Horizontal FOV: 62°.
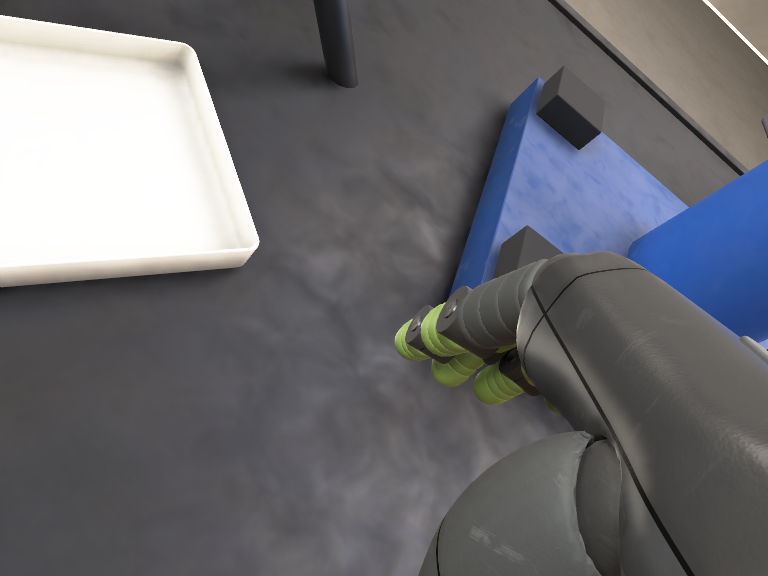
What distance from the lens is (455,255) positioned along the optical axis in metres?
0.716

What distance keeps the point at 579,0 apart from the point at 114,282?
12.601ft

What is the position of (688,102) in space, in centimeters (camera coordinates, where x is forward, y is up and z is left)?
(390.5, 113.4, -186.2)

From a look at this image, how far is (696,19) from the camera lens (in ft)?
15.881

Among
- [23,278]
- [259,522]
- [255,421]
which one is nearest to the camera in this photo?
[23,278]

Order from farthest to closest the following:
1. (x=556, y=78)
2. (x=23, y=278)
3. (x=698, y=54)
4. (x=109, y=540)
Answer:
1. (x=698, y=54)
2. (x=556, y=78)
3. (x=23, y=278)
4. (x=109, y=540)

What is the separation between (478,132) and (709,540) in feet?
2.710

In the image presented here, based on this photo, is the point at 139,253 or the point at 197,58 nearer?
the point at 139,253

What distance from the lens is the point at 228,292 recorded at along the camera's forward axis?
535mm

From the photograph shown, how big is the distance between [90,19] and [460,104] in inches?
18.34

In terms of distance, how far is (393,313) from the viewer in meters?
0.625

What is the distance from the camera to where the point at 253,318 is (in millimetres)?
537

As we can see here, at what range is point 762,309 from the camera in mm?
682

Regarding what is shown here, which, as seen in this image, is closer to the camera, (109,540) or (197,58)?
(109,540)

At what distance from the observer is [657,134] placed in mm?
1191

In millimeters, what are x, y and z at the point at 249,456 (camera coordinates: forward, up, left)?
(480, -127, 101)

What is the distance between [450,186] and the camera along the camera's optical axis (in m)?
0.769

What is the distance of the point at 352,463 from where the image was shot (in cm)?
52.5

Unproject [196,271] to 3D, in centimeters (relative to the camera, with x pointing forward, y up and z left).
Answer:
(52.7, 1.4, 15.5)

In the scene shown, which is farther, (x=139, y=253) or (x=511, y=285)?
(x=139, y=253)

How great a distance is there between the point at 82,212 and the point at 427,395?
33.5 cm

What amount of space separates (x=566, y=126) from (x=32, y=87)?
618mm

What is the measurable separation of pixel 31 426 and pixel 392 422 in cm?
28.3
